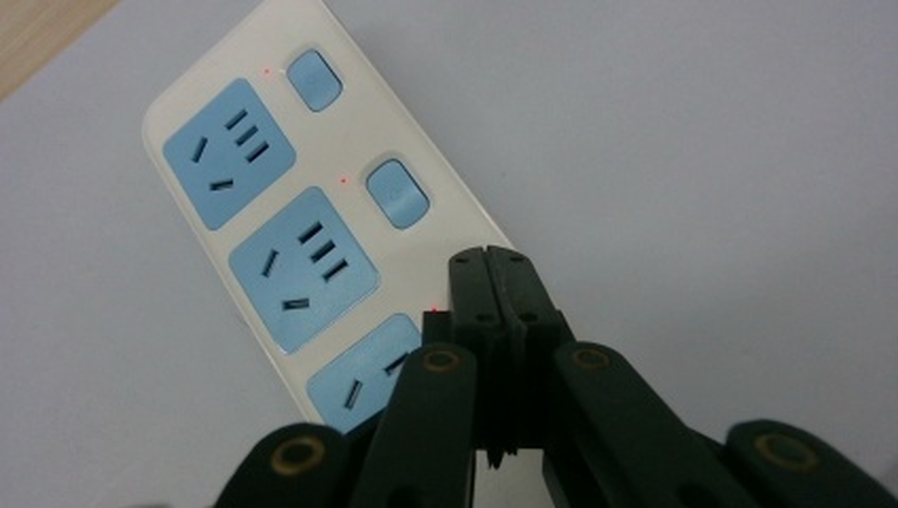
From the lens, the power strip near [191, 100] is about 14 centimeters away.
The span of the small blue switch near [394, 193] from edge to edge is 1 centimeter.
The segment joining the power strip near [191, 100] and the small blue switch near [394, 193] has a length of 7 centimeters.
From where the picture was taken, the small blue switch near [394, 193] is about 12 centimeters away.
